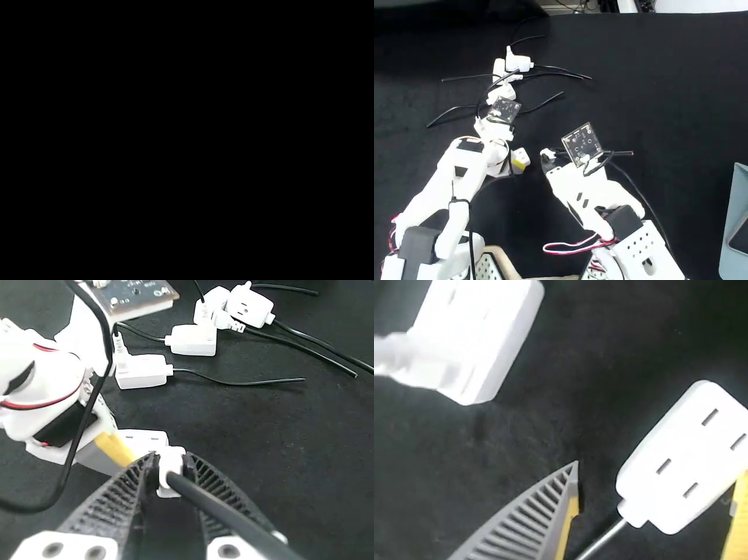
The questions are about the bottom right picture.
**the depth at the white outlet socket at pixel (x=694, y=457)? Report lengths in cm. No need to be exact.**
11 centimeters

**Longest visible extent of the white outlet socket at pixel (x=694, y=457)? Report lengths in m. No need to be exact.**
0.06 meters

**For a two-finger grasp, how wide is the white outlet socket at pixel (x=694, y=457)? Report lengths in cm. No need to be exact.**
3 centimeters

